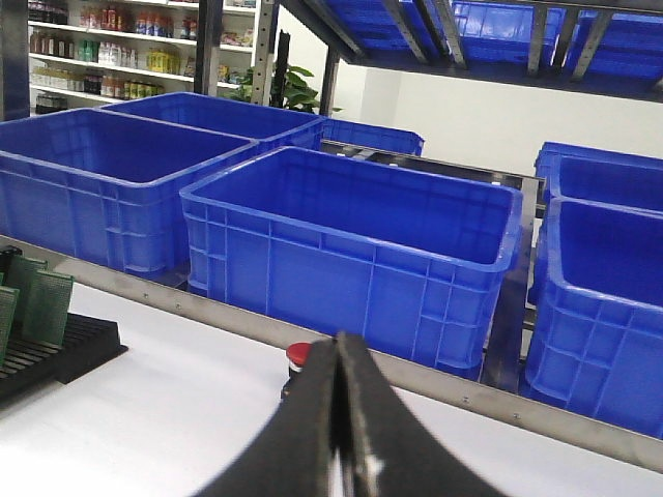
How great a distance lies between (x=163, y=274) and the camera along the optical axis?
30.15 inches

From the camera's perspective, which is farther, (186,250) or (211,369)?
(186,250)

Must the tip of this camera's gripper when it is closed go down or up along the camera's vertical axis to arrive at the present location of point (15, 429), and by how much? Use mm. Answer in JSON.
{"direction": "down", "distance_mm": 146}

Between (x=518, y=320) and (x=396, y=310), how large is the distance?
226 mm

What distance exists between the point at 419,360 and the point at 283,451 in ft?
1.909

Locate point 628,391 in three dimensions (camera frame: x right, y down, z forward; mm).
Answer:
(314, 163, 540)

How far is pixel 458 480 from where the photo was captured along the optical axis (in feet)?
0.208

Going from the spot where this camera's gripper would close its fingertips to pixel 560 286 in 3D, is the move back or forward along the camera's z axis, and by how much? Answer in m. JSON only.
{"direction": "forward", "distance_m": 0.413}

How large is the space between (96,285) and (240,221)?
0.950 feet

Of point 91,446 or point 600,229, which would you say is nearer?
point 91,446

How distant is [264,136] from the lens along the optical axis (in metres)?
1.297

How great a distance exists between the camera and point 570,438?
568 mm

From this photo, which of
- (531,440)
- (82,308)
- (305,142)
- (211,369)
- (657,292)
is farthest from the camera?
(305,142)

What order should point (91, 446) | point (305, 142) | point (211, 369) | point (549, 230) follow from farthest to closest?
point (305, 142)
point (549, 230)
point (211, 369)
point (91, 446)

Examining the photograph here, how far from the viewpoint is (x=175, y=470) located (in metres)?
0.454

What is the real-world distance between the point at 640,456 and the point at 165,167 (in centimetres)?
92.3

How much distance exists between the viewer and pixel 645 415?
541 mm

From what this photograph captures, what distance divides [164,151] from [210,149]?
0.119 m

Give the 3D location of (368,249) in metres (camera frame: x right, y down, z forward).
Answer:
(0.047, 0.014, 0.598)

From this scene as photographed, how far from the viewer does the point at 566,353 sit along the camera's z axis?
55.1cm

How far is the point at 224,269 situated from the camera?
2.273 feet

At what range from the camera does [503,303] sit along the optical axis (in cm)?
77.5

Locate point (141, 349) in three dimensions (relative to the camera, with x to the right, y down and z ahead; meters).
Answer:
(-0.232, 0.140, 0.636)

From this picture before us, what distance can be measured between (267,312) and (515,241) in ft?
1.086

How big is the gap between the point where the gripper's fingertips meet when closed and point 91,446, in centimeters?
44.3

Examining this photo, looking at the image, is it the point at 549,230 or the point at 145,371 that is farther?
the point at 549,230

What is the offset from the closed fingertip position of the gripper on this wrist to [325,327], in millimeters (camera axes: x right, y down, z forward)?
(-6, 87, 549)
